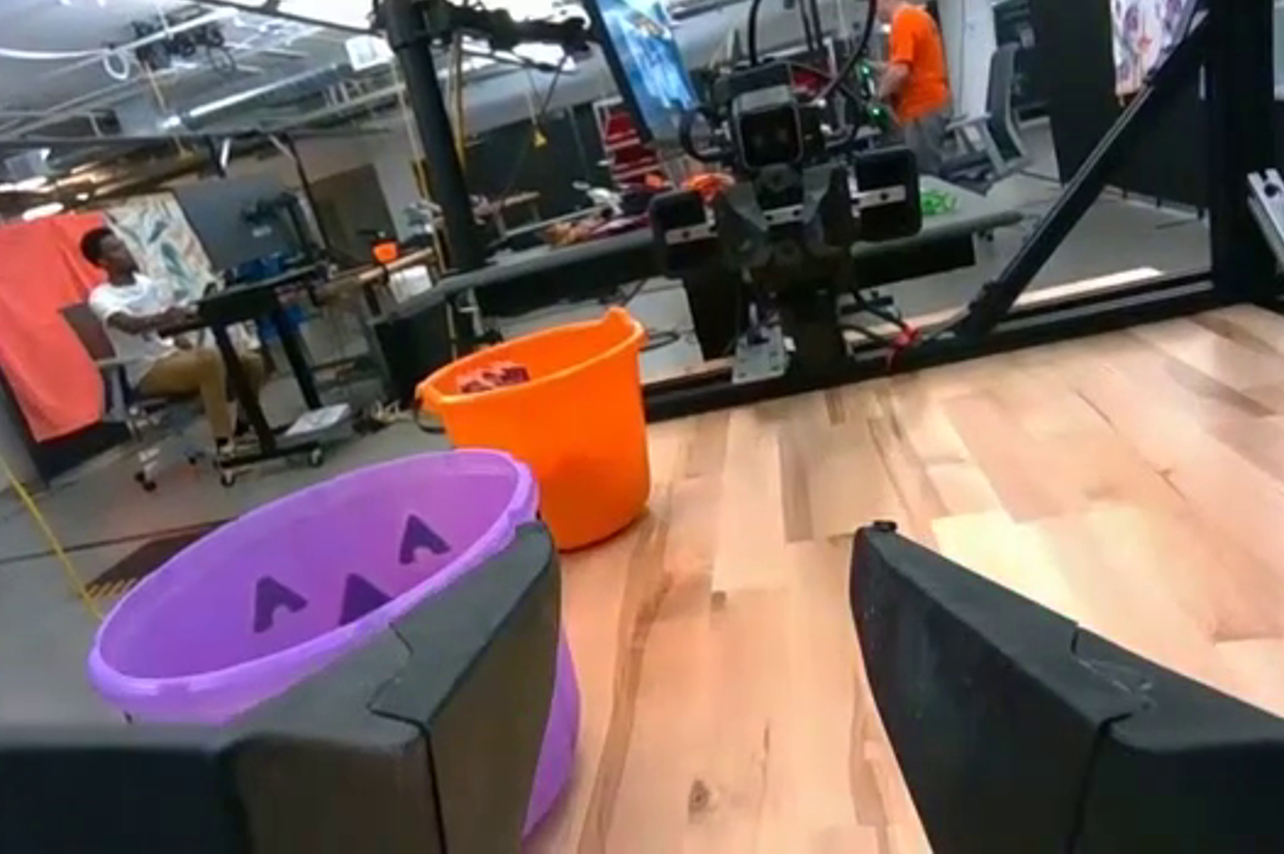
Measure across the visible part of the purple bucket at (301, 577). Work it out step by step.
Physical span ≈ 17.3 cm
Edge pixels: (101, 693), (514, 461)
Span in the image = √((514 - 101)² + (693 - 461)²) = 474 px
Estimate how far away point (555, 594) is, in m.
0.099
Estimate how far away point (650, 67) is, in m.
1.143
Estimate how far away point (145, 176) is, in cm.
542.0
